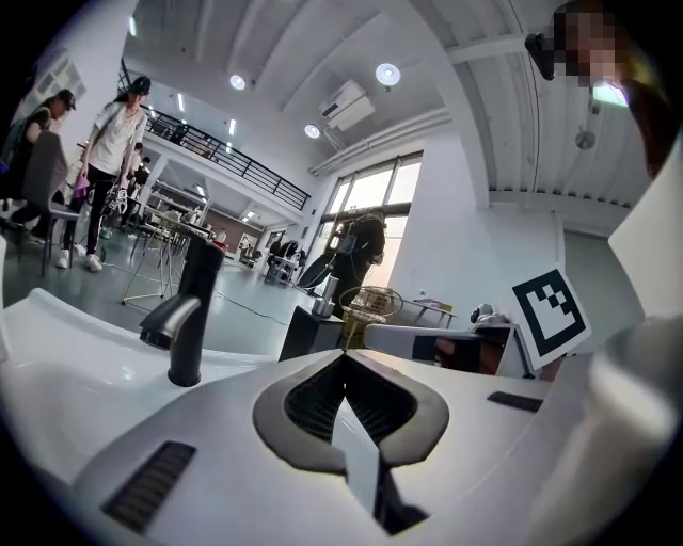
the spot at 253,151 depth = 4.5 metres
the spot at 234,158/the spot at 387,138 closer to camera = the spot at 387,138
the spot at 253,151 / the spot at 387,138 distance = 4.6 metres
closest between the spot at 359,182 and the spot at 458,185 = the spot at 458,185
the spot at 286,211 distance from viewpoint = 5.5 metres
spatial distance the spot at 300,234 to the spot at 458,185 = 4.9 metres
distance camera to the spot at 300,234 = 5.6 metres
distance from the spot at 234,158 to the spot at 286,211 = 2.7 metres
